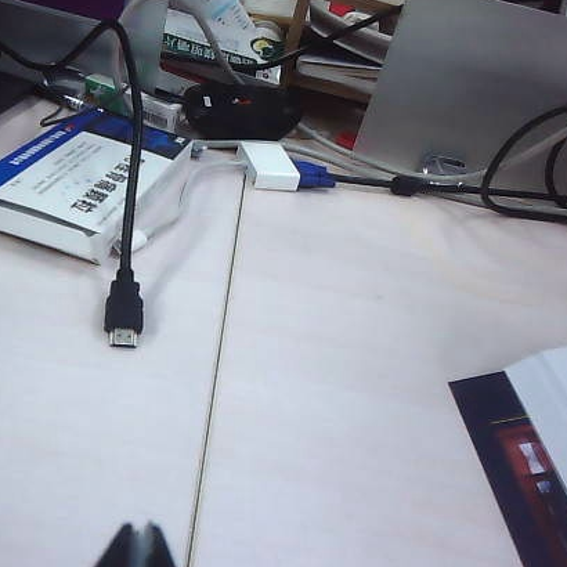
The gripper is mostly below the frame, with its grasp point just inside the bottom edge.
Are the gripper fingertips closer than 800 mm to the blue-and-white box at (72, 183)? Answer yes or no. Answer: yes
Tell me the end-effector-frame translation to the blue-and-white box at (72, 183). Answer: 82 mm to the left, 61 mm down, 346 mm forward
